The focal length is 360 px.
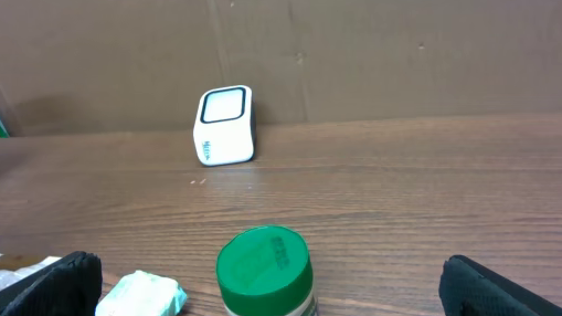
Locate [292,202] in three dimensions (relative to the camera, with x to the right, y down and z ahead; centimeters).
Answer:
(1.3, 5.4, 44.1)

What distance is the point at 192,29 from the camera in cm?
62.7

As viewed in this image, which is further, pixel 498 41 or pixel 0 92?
pixel 0 92

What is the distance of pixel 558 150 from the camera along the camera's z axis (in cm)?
44.5

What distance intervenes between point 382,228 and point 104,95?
659mm

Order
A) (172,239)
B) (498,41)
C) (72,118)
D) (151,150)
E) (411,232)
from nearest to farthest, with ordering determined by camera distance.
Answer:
(411,232) < (172,239) < (498,41) < (151,150) < (72,118)

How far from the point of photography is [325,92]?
0.616 metres

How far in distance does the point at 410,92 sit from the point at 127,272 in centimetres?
47.5

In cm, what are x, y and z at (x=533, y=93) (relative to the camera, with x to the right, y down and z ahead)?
(37.1, -9.5, 52.6)

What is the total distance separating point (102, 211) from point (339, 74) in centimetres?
41.9

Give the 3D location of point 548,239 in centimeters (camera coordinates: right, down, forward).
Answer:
(24.0, 7.3, 32.8)

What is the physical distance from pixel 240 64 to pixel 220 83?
0.058 metres

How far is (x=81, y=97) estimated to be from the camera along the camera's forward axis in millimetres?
787

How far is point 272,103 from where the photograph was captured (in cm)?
65.5

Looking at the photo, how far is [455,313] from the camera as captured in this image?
91mm

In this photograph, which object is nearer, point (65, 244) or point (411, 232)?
point (411, 232)

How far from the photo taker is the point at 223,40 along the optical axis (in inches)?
24.45

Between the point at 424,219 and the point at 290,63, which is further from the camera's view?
the point at 290,63

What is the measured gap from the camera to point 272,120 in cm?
67.3

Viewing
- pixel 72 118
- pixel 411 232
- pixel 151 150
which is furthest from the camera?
pixel 72 118

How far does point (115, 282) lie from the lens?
368 millimetres

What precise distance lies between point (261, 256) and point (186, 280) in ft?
0.471

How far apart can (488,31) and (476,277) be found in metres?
0.531
